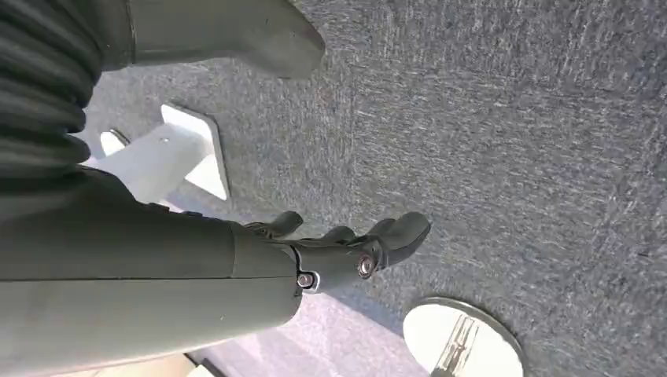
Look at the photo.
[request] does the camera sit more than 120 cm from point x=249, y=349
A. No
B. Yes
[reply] B. Yes
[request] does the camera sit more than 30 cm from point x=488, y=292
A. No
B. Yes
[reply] B. Yes
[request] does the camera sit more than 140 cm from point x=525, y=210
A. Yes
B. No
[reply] B. No
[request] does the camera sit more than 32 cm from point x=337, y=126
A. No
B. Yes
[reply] B. Yes
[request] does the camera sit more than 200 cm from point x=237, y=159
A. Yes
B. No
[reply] B. No
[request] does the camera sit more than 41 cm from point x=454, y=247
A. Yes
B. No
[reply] A. Yes
